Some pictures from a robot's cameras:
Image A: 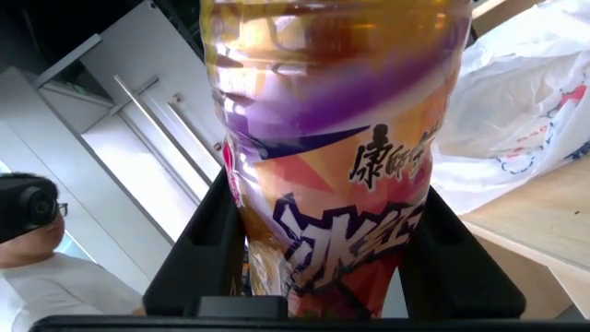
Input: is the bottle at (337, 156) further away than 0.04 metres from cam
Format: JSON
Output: {"estimate": true}
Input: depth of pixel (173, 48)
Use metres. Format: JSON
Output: {"estimate_m": 3.154}
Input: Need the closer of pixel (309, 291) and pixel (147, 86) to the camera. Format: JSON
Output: {"estimate": "pixel (309, 291)"}
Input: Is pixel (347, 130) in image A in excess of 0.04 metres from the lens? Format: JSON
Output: {"estimate": true}
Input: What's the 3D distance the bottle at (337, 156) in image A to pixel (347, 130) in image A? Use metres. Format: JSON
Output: {"estimate_m": 0.007}
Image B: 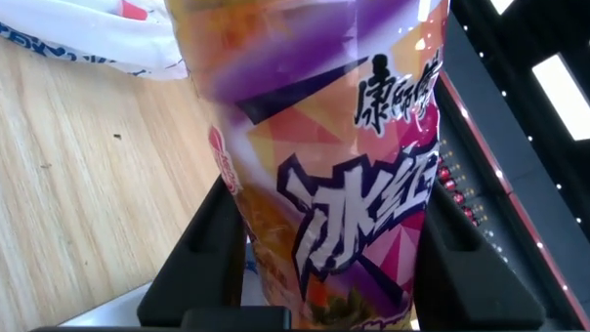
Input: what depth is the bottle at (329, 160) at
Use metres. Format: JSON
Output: {"estimate_m": 0.064}
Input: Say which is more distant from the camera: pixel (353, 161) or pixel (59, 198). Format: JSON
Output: {"estimate": "pixel (59, 198)"}
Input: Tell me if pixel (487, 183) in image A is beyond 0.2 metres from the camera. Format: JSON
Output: {"estimate": true}
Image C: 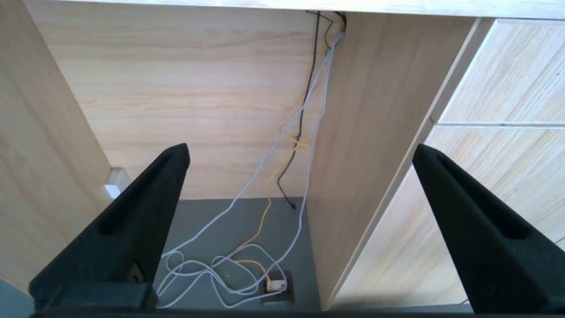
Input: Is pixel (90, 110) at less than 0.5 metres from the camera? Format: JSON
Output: {"estimate": false}
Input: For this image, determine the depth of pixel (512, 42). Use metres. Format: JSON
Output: {"estimate_m": 0.286}
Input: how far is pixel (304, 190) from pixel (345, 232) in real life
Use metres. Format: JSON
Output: {"estimate_m": 0.519}
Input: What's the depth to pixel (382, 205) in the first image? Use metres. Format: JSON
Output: {"estimate_m": 0.076}
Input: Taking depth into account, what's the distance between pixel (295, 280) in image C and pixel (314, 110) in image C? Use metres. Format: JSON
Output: {"estimate_m": 0.599}
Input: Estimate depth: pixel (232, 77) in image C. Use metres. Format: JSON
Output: {"estimate_m": 0.860}
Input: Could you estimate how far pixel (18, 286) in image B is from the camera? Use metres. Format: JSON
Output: {"estimate_m": 0.130}
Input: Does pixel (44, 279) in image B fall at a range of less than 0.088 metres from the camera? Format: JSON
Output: {"estimate": false}
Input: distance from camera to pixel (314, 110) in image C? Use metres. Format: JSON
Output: {"estimate_m": 0.946}
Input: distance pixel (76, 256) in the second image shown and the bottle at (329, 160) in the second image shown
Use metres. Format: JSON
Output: {"estimate_m": 0.155}
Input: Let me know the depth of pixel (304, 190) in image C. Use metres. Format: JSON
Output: {"estimate_m": 1.249}
